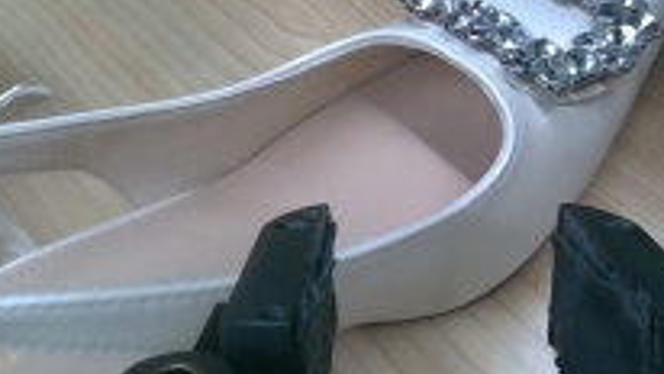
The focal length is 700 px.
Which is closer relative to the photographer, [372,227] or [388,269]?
[388,269]

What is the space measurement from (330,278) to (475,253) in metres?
0.066

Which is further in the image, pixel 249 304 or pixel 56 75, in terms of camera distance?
pixel 56 75

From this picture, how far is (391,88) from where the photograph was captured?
201 millimetres

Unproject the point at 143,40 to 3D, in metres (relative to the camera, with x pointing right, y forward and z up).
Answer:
(-0.069, 0.268, 0.054)

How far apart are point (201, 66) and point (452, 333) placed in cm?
13.5

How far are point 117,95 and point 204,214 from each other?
3.30 inches

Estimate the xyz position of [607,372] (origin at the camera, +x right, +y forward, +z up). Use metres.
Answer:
(0.033, 0.080, -0.022)

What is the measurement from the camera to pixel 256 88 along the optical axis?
17.6 centimetres

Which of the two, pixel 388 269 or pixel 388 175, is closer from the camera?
pixel 388 269

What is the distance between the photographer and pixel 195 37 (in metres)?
0.259

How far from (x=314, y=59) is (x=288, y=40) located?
0.224 feet

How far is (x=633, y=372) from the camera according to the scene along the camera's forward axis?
7.3 centimetres

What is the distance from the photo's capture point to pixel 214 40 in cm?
25.5

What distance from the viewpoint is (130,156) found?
0.170 metres

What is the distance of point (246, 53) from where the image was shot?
246mm

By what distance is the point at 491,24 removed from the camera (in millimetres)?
157

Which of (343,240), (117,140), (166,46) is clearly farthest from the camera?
(166,46)

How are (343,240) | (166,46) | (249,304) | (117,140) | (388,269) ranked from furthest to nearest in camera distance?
(166,46)
(343,240)
(117,140)
(388,269)
(249,304)

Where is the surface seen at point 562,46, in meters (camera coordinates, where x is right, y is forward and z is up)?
(0.050, 0.149, 0.030)

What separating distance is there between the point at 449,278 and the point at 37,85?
0.191 m

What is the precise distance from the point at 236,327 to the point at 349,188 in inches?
4.92

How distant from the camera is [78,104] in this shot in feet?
0.852
